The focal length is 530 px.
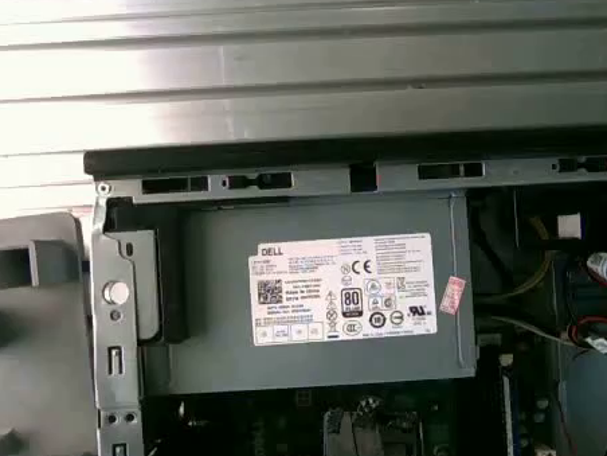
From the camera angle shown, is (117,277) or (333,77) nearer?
(117,277)

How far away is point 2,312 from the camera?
373mm

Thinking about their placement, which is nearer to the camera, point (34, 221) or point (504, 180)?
point (504, 180)

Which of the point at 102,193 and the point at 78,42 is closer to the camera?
the point at 102,193

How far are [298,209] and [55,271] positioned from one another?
0.21 meters

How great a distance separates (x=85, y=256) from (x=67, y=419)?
0.11 meters

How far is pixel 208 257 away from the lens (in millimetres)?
223

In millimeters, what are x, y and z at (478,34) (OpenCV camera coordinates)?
(127, -140, 379)

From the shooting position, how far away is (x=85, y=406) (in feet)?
1.22

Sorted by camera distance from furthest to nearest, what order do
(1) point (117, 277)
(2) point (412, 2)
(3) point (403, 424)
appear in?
1. (2) point (412, 2)
2. (3) point (403, 424)
3. (1) point (117, 277)

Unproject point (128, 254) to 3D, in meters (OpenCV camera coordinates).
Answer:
(-0.069, 0.011, 0.211)

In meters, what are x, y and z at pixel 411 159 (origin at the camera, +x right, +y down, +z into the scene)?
(0.044, -0.028, 0.214)

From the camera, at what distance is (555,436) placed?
35.7 cm

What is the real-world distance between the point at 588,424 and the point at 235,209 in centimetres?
29.6

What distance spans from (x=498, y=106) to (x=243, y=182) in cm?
24.2

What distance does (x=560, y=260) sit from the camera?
32.3 centimetres

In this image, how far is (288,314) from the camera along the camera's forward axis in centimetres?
22.3

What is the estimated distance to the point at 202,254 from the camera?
0.733 ft

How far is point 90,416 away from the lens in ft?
1.22

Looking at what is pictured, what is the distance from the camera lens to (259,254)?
0.22m

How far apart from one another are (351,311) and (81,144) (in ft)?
0.84

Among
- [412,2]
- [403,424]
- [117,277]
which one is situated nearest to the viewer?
[117,277]

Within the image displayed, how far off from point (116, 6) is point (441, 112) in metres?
0.25
